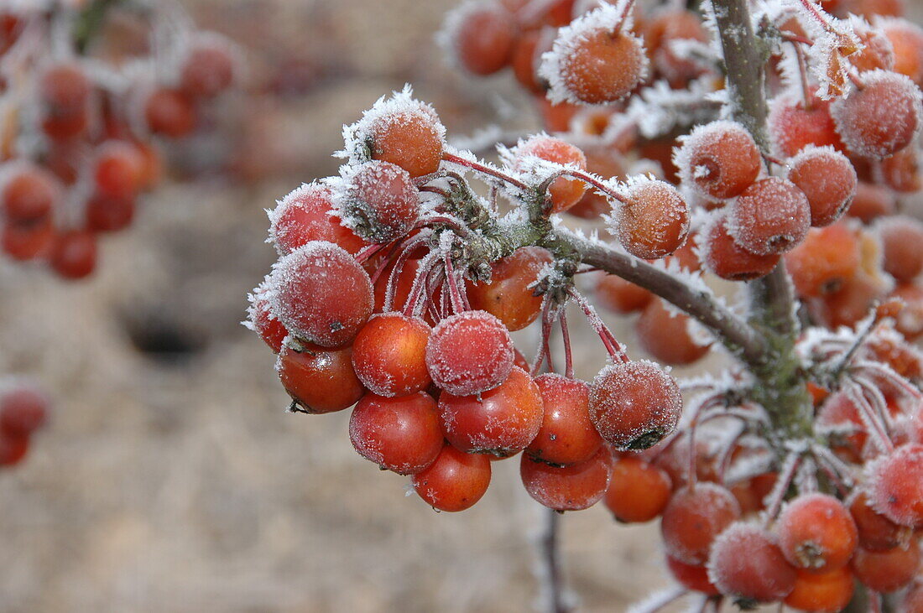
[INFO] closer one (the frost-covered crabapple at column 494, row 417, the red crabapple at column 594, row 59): The frost-covered crabapple.
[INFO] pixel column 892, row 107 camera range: 16 cm.
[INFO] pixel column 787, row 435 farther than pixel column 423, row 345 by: 4 cm.
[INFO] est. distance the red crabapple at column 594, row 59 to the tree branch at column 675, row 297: 3 cm.
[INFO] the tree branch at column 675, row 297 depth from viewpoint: 16 cm.
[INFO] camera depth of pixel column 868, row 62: 16 cm.
